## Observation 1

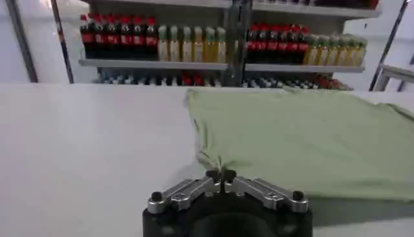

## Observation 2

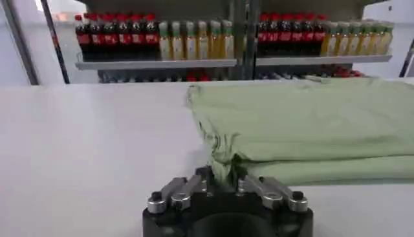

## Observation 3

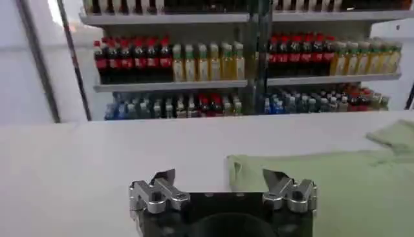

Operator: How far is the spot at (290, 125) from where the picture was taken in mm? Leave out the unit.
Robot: 531
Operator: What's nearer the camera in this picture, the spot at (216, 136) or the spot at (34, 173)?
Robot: spot at (34, 173)
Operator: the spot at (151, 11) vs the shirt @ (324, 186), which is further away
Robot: spot at (151, 11)
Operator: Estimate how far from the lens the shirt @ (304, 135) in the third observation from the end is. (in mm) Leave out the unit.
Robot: 428
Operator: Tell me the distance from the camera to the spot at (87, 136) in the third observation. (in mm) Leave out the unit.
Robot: 491
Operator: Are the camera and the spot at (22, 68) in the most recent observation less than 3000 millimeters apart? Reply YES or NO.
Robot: YES
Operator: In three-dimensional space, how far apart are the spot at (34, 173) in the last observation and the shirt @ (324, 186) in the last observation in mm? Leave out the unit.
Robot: 482
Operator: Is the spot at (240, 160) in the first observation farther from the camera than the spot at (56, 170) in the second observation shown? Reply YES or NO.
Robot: YES
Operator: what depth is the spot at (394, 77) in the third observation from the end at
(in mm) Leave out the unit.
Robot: 1293
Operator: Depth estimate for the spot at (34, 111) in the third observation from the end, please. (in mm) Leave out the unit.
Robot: 457
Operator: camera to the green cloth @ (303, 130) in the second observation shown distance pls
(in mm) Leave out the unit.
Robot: 295
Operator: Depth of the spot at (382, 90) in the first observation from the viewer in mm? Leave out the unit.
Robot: 1377
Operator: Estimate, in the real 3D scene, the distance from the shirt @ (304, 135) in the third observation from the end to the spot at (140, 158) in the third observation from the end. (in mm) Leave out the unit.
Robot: 315
